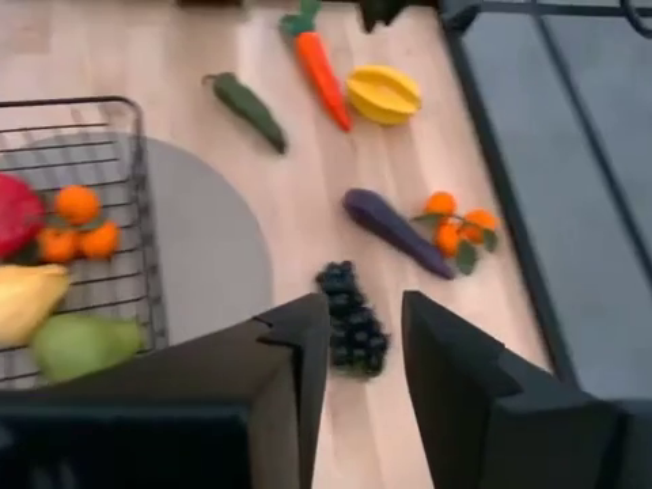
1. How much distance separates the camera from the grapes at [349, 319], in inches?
Approximately 18 in.
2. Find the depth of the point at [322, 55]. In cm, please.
The point at [322, 55] sits about 60 cm away.
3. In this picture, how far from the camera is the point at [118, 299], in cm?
It's 46 cm away.
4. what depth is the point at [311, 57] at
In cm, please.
Around 59 cm.
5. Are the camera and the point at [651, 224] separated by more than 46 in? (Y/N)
Y.
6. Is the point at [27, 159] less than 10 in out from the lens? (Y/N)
N.
